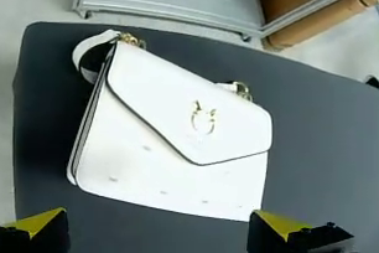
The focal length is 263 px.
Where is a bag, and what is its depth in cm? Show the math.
Pixel: (171, 145)
Edges: (155, 207), (199, 75)
Apparent size = sqrt((199 - 155)^2 + (207 - 75)^2) = 139 px
Real size ≈ 12.8 cm
Distance = focal length * real size / apparent size = 263 * 12.8 / 139 = 24.2 cm
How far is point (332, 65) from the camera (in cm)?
179.0
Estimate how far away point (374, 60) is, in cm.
232.5
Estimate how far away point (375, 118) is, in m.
0.535
